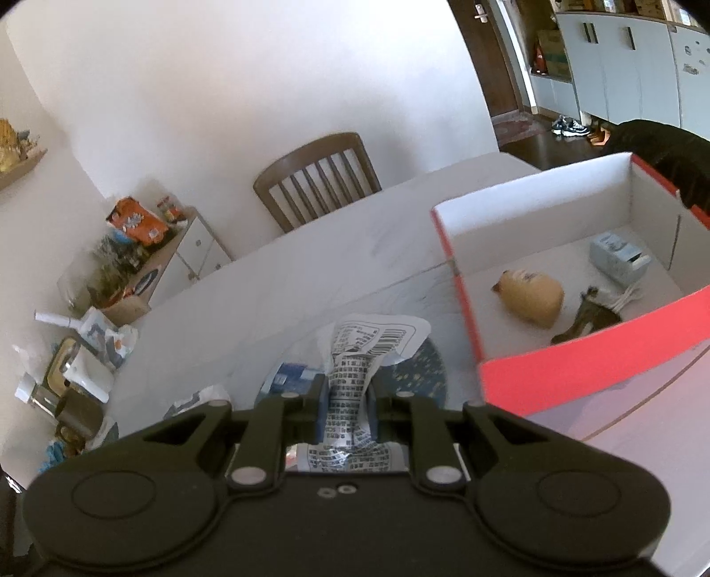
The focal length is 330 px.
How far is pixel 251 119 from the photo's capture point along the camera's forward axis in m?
1.078

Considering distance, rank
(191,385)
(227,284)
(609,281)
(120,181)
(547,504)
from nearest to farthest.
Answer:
(547,504)
(609,281)
(191,385)
(227,284)
(120,181)

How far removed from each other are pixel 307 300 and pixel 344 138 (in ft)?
2.755

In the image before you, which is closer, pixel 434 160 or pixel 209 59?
pixel 209 59

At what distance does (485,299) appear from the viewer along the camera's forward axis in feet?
1.189

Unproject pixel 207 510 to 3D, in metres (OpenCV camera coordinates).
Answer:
(-0.023, 0.035, 0.044)

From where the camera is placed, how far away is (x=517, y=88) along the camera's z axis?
7.584ft

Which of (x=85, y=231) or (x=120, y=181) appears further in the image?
(x=120, y=181)

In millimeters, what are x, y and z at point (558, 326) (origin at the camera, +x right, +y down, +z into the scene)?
(217, 24, 292)

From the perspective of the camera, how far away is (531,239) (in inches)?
14.07

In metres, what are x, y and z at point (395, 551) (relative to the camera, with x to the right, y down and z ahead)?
(0.007, 0.037, 0.039)

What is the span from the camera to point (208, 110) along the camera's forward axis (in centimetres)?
101.9

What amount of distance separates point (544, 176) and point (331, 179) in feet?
3.504

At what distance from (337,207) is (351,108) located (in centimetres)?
40.9

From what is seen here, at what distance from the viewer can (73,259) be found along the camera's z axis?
34.99 inches

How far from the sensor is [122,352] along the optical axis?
68.0cm

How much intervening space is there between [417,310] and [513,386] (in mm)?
200

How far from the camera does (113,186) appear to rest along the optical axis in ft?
3.691

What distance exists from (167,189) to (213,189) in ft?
0.690

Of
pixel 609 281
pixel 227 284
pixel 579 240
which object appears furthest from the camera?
pixel 227 284

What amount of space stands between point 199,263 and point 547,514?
1.296 metres

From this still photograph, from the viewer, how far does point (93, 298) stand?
0.861 m

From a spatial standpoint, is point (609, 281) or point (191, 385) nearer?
point (609, 281)
